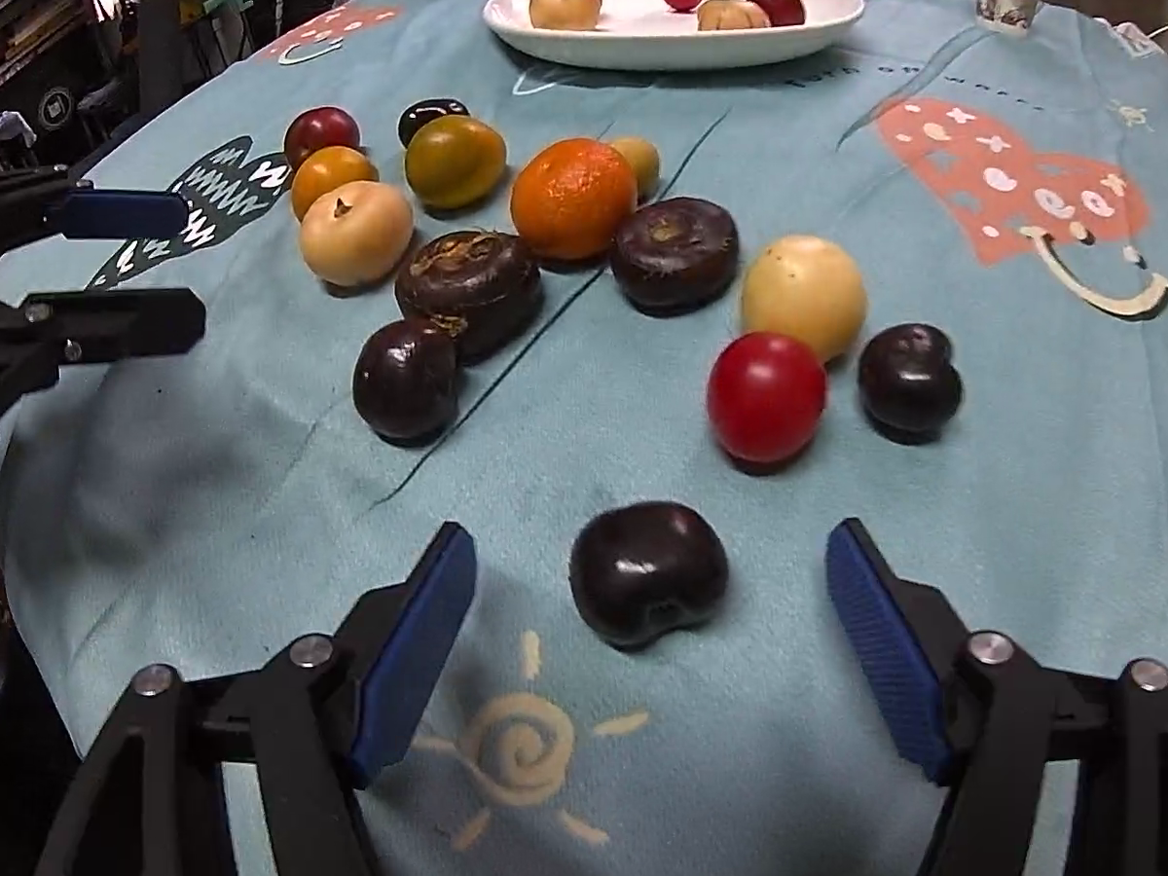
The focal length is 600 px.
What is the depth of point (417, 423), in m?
0.150
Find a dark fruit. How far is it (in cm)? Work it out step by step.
Pixel: (646, 566)
Edge pixels: (574, 598), (720, 542)
Apparent size = √((720 − 574)² + (598 − 542)²) = 156 px
True size ≈ 3.2 cm
Distance from the camera = focal length × true size / apparent size = 600 × 3.2 / 156 = 12.3 cm
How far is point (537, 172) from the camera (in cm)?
19.3
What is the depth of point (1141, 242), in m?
0.207
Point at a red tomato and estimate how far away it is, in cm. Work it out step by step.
Pixel: (765, 383)
Edge pixels: (744, 461), (785, 336)
Apparent size = √((785 − 744)² + (461 − 336)²) = 132 px
True size ≈ 3.2 cm
Distance from the camera = focal length × true size / apparent size = 600 × 3.2 / 132 = 14.5 cm
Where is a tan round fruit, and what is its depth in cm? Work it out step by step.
Pixel: (803, 290)
Edge pixels: (747, 271), (865, 316)
Apparent size = √((865 − 747)² + (316 − 271)²) = 126 px
True size ≈ 3.5 cm
Distance from the camera = focal length × true size / apparent size = 600 × 3.5 / 126 = 16.7 cm
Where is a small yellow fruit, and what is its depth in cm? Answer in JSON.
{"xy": [640, 154], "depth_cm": 21.7}
